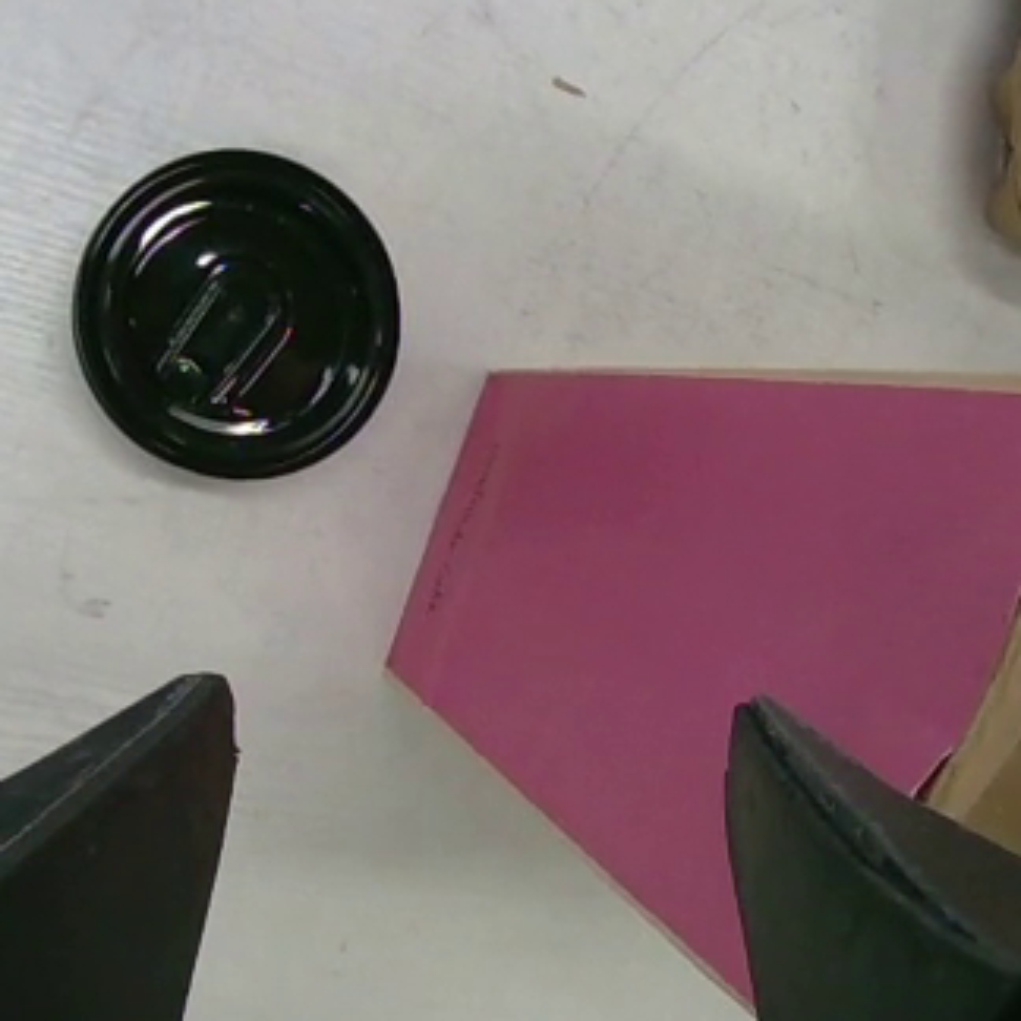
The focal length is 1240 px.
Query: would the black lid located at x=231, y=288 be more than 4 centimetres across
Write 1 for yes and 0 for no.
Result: 1
